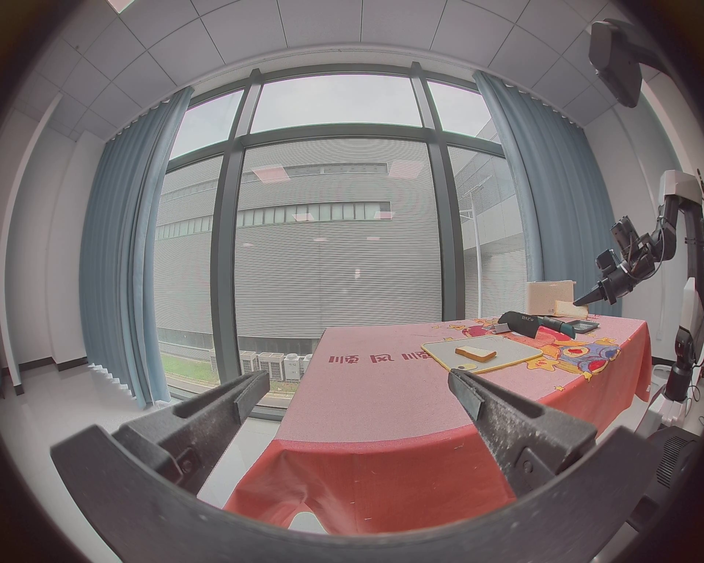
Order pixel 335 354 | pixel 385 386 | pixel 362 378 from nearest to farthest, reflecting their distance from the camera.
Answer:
pixel 385 386, pixel 362 378, pixel 335 354

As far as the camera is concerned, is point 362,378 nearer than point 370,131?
Yes

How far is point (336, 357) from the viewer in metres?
0.43

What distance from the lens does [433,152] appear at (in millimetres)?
1159

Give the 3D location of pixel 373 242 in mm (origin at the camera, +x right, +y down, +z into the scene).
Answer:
(139, -228, 1198)

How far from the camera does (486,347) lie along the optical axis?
406mm

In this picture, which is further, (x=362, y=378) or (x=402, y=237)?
(x=402, y=237)

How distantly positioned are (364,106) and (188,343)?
7.437 ft

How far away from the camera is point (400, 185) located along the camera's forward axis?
3.948 ft

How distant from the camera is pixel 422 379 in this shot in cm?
30.3

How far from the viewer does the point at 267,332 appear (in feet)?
3.87

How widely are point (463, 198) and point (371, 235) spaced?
717 millimetres

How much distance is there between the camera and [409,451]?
0.511 feet

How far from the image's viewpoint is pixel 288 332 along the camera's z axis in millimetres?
1183

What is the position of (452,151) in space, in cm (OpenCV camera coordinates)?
(76.1, -96.4, 118.1)

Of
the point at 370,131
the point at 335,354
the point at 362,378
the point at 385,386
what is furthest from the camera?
the point at 370,131

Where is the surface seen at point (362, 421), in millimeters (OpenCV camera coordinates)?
(14, 179, 207)

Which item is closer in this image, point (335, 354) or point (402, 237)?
point (335, 354)

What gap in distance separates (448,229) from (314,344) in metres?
1.11

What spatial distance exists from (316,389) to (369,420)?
0.367ft

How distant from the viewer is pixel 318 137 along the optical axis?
1.16 m

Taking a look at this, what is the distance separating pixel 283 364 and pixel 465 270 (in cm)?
135.1

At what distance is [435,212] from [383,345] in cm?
106.6
